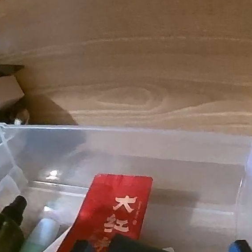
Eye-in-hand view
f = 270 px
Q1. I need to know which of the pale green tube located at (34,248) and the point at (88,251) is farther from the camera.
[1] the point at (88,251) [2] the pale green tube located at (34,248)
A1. 2

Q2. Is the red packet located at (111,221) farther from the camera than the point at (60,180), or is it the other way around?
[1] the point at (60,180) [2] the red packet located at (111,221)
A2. 1

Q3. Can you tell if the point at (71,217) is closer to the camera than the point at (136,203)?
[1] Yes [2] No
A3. 2

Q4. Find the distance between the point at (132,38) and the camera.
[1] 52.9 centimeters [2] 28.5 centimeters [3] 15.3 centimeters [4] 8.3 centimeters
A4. 2

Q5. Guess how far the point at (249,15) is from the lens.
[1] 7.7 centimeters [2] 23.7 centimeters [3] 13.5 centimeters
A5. 2

